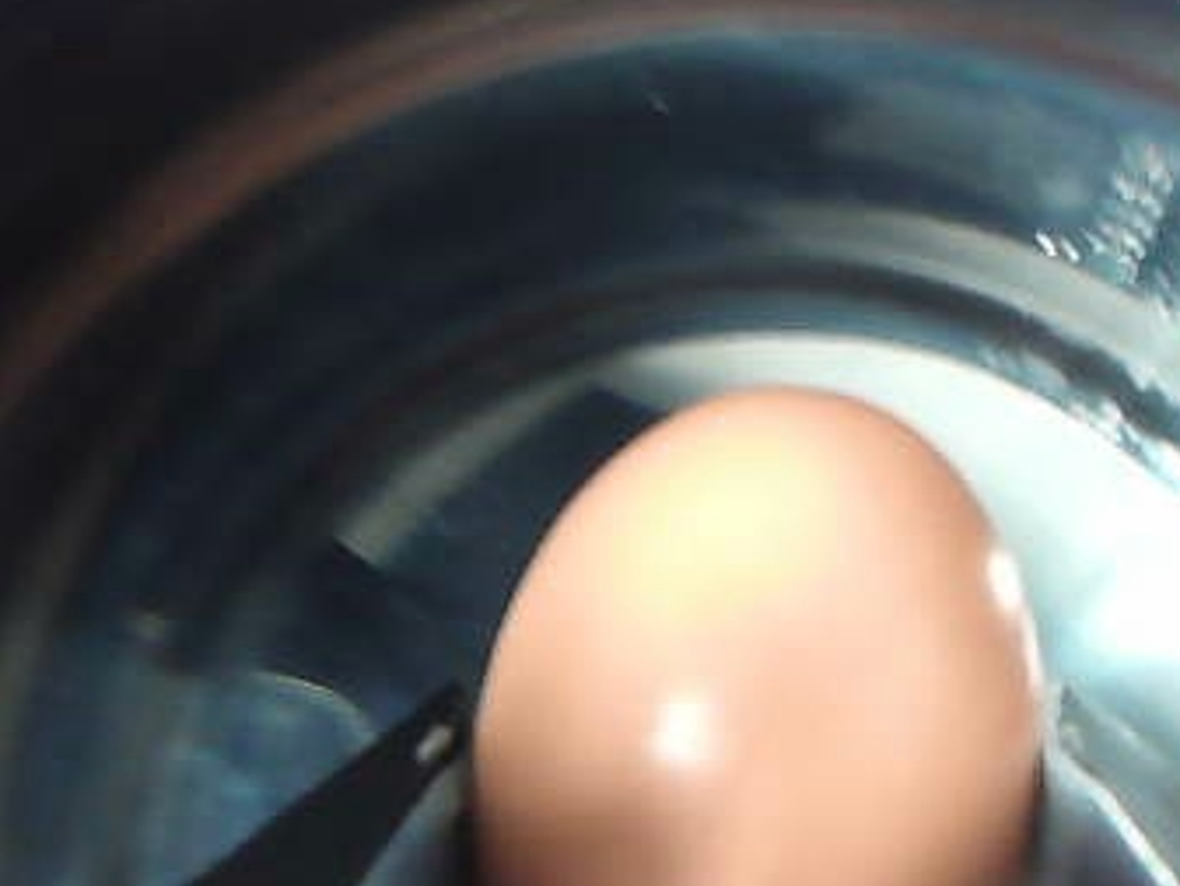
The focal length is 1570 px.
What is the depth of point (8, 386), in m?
0.164
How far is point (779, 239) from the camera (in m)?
0.189
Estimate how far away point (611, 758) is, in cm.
10.2
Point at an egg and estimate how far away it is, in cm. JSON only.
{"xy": [751, 782], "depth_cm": 9.9}
